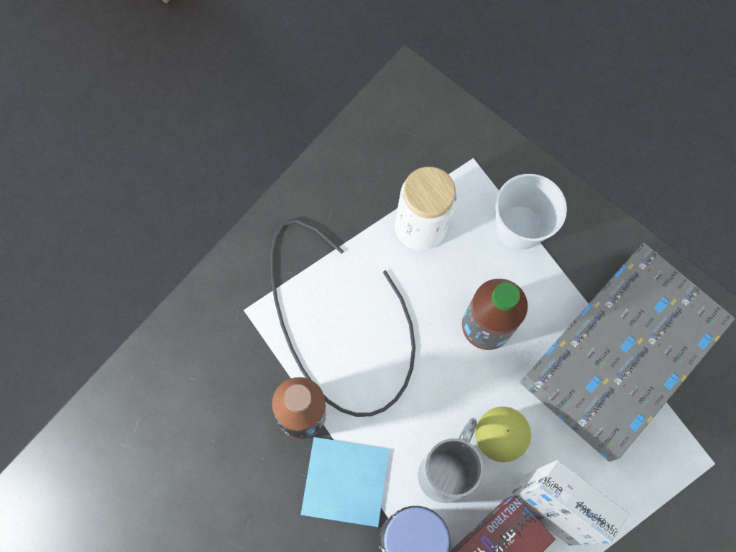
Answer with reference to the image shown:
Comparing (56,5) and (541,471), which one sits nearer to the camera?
(541,471)

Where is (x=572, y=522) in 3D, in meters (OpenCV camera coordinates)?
(0.220, 0.265, 1.042)

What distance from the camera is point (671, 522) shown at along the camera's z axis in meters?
1.190

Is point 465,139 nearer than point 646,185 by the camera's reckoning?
Yes

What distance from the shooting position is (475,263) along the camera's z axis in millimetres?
1274

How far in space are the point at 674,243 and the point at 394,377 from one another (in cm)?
129.6

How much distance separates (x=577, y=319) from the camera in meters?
1.207

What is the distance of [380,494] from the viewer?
1.182 m

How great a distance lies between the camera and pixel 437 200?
45.39 inches

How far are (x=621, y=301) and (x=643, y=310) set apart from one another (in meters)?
0.030

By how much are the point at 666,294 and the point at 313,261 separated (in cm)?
45.3

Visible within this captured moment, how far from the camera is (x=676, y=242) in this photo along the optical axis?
7.555 ft

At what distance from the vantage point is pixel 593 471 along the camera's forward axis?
120.2cm

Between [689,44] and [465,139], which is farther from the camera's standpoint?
[689,44]

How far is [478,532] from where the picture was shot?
110.5 centimetres

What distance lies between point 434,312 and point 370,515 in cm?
26.9

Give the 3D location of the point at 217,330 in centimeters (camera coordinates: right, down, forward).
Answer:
(-19.3, 7.0, 123.9)

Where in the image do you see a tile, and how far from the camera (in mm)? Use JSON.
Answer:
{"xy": [345, 481], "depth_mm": 1185}
